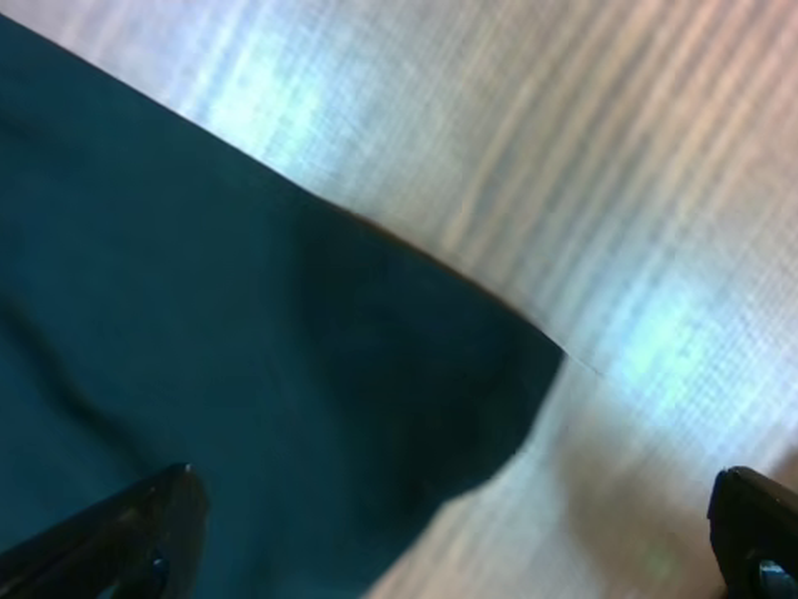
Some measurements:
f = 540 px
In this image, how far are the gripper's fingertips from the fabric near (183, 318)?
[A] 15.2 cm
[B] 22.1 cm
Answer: A
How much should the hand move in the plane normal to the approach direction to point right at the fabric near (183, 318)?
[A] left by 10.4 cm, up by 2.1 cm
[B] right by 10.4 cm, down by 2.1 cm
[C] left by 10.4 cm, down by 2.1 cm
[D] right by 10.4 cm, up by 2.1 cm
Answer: C
